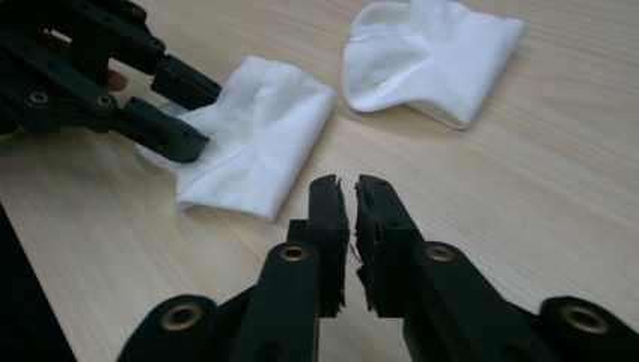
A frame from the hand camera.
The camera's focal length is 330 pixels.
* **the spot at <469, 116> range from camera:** 6.5 inches
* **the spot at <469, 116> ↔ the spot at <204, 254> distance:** 5.8 inches
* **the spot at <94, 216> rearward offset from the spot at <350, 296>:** 1.7 inches
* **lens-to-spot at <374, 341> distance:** 4.9 inches
